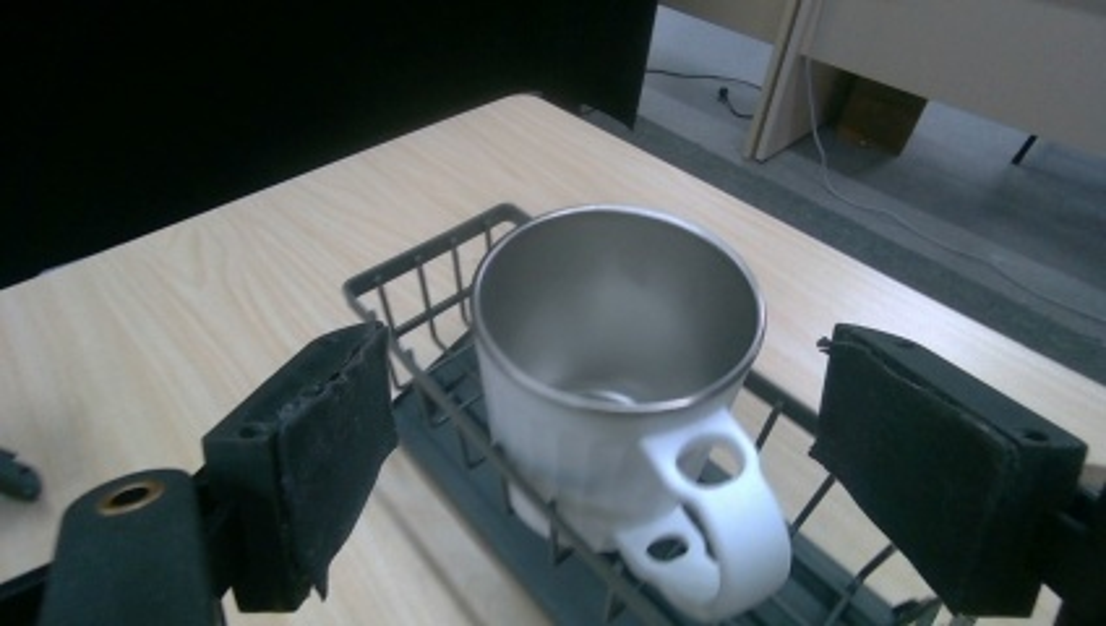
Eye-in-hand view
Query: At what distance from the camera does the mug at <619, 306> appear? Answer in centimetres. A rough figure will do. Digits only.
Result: 22
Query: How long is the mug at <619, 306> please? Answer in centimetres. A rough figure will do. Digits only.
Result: 13
